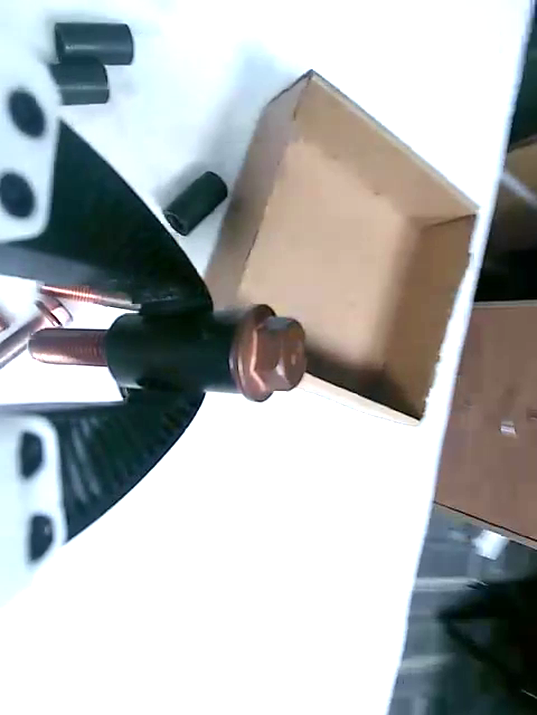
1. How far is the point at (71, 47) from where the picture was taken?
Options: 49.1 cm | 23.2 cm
23.2 cm
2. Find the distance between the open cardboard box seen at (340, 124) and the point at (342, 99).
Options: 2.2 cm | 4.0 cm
2.2 cm
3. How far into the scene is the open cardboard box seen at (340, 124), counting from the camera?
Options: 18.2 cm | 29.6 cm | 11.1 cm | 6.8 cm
29.6 cm
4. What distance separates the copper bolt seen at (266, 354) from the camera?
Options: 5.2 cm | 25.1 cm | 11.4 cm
11.4 cm
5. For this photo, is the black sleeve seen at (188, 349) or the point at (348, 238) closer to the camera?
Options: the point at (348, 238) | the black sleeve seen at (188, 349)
the black sleeve seen at (188, 349)
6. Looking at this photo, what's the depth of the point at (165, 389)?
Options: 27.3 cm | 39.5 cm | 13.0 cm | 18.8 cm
13.0 cm
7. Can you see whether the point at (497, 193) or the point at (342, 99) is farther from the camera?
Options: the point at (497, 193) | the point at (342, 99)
the point at (497, 193)
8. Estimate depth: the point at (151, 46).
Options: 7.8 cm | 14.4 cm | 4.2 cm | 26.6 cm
26.6 cm
